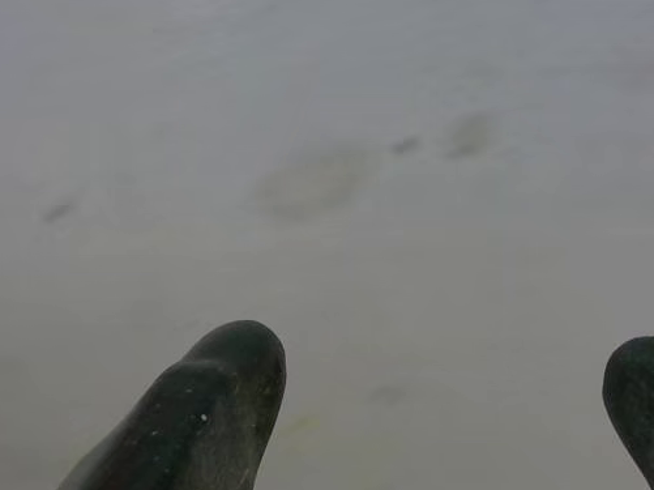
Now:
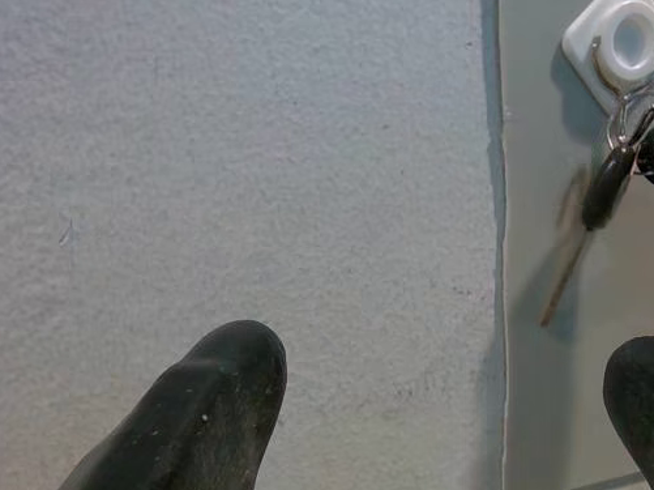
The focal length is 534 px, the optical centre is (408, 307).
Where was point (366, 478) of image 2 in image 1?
[589, 136]
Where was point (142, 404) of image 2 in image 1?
on the gripper
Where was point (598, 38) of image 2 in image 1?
out of view
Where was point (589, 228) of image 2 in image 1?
out of view
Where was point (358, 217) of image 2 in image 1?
out of view
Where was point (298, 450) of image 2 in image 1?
[552, 103]
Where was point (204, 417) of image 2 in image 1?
on the gripper
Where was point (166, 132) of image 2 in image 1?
out of view
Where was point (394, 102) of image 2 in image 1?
out of view
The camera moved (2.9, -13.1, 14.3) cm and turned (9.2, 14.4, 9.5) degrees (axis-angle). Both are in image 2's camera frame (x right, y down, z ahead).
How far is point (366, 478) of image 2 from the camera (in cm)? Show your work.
Match in image 1: (589, 136)
Lens distortion: small
With the camera's turn undone = (589, 136) rotated by (-9.2, -14.4, -9.5) degrees = (424, 218)
Shift in y = 218 - 478 = -260 px
Pixels from centre = 218 - 307 = -89 px
Depth = (focal length * move down - pixels from centre * move ahead) / shift = (534 * (-13.1) - (-89) * 14.3) / (-260) = (-6995.4 - (-1272.7)) / (-260) = -5722.7 / (-260) = 22.0 cm
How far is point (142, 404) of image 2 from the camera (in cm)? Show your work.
Match in image 1: it moves with the camera, so can't triangulate
Depth: about 7.0 cm
